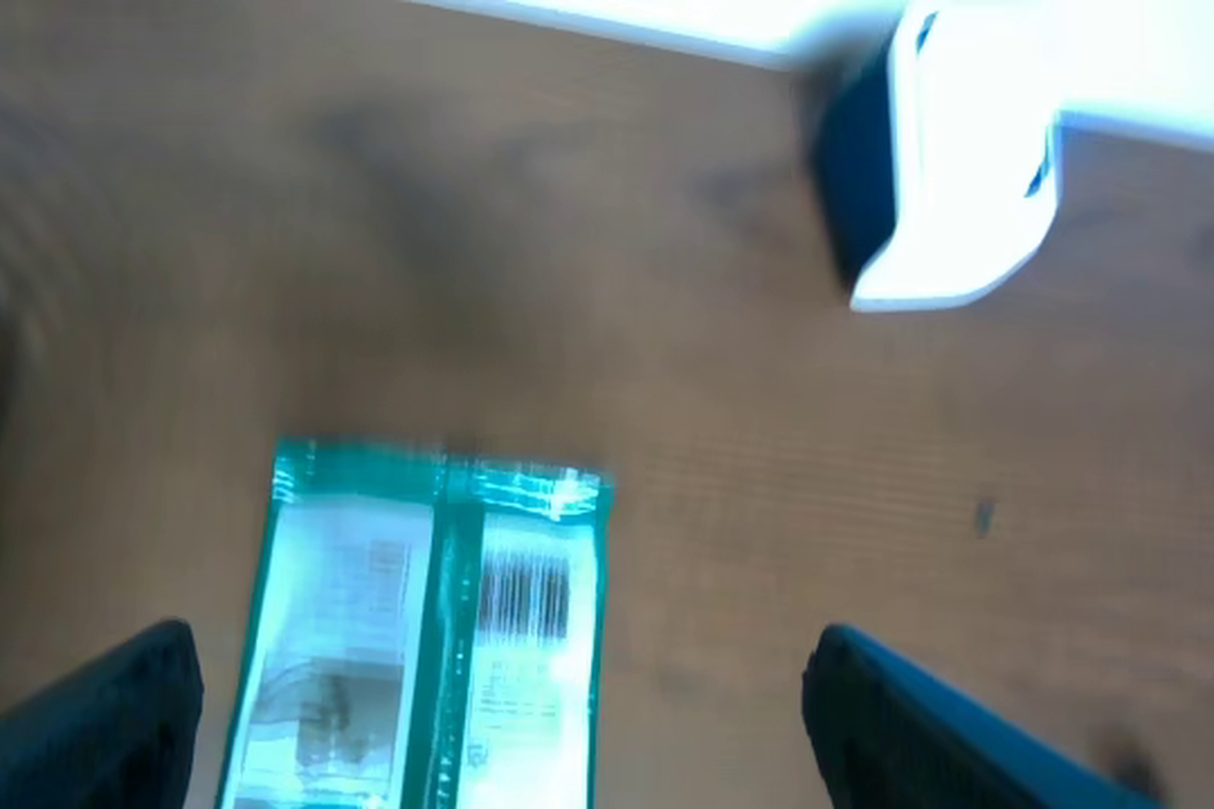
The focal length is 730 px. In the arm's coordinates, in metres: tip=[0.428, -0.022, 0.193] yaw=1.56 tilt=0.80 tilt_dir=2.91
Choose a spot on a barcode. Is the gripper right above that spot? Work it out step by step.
Barcode: pixel (529, 596)
Where the gripper would land: (392, 651)
Error right in the picture ~ 0.052 m
Error up in the picture ~ 0.021 m
Picture right, in the arm's axes = (cos(yaw), sin(yaw)) = (cos(1.56), sin(1.56)) = (0.011, 1.000)
Picture up, in the arm's axes = (-sin(yaw), cos(yaw)) = (-1.000, 0.011)
Move = error right * picture right + error up * picture up = 0.052 * (0.011, 1.000) + 0.021 * (-1.000, 0.011) = (-0.020, 0.052) m
Goal = tip + move = (0.428, -0.022) + (-0.020, 0.052) = (0.408, 0.030) m
Length of the move = sqrt((-0.020)**2 + 0.052**2) = 0.056 m
Lined up (within 0.02 m)? 0.056 >= 0.02, so no
